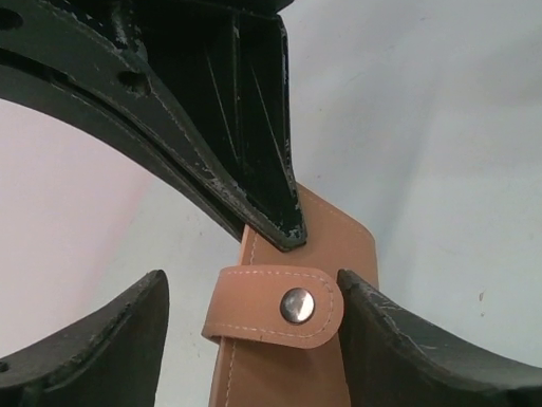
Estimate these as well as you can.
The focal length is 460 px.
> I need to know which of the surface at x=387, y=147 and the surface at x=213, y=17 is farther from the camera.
the surface at x=387, y=147
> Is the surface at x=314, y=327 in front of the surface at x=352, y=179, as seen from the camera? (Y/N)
Y
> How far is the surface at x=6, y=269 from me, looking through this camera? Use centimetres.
66.7 cm, roughly.
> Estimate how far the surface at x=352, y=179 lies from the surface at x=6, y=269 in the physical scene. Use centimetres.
About 57.7 cm.
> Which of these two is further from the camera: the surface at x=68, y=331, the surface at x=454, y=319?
It's the surface at x=454, y=319.
